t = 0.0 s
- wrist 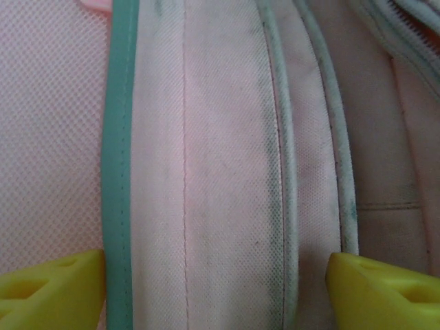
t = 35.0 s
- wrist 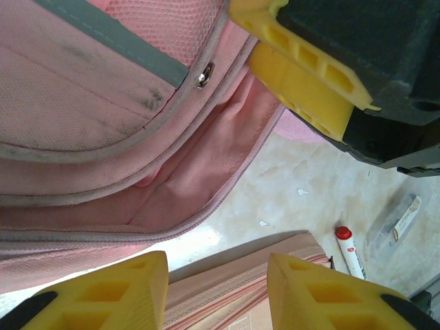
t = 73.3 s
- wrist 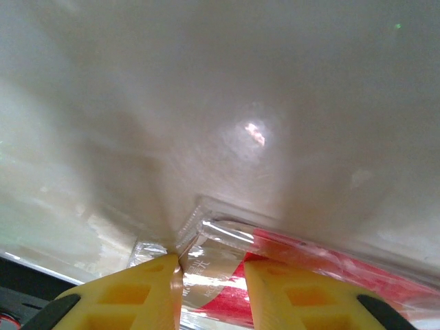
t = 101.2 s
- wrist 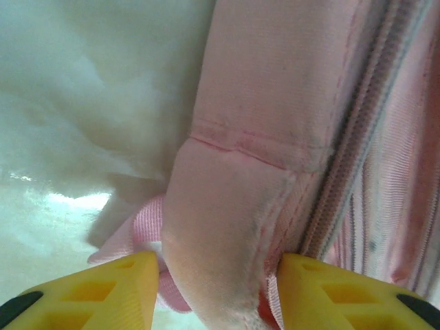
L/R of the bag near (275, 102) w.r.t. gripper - right
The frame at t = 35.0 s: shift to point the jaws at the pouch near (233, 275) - right: 1.3 cm, down: 9.9 cm
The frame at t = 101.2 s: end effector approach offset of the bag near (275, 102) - 1.0 cm
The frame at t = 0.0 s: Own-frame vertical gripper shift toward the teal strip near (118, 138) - up
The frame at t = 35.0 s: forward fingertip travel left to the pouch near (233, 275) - 8.6 cm
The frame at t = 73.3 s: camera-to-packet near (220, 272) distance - 8.6 cm
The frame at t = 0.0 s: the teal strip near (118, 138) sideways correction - left: 3.3 cm
